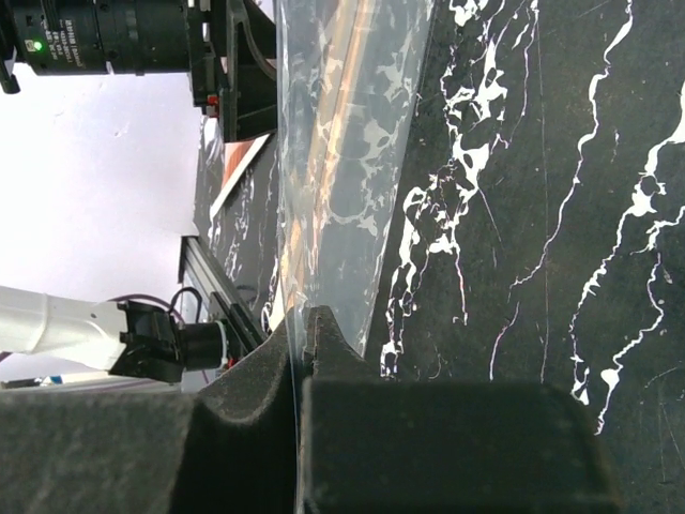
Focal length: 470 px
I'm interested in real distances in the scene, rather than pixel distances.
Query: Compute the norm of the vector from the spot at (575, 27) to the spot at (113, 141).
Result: roughly 28.1 in
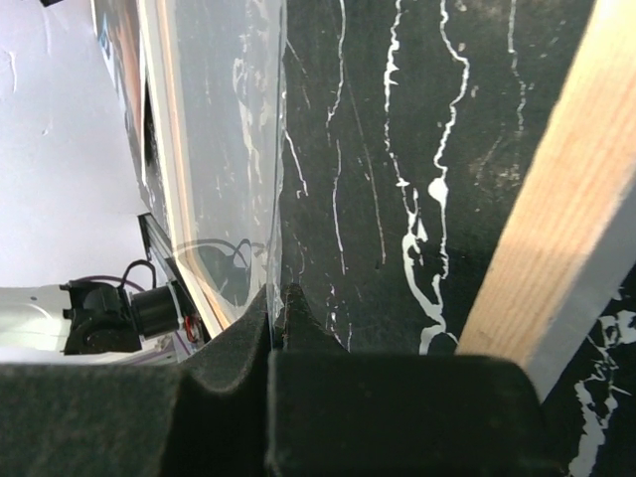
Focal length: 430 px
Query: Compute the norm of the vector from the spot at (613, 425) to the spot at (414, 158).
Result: roughly 3.1 in
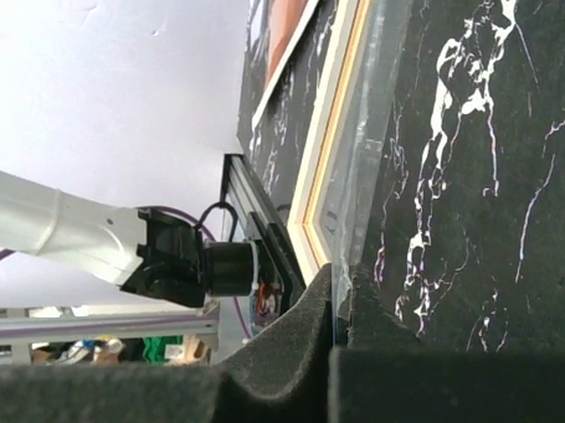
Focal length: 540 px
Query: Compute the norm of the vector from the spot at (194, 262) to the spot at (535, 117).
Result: roughly 17.2 in
